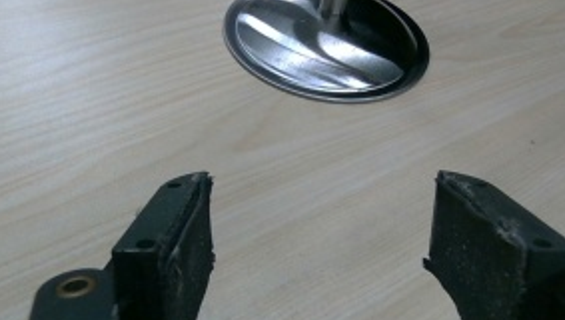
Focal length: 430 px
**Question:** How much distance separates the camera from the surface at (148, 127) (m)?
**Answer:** ~0.242 m

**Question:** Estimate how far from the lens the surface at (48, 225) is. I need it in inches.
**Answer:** ~7.7 in

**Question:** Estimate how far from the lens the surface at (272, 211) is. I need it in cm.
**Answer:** ~21.5 cm

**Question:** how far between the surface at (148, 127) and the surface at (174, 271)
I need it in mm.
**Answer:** ~183 mm

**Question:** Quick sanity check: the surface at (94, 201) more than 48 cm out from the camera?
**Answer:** no

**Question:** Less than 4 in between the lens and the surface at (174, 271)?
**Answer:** yes

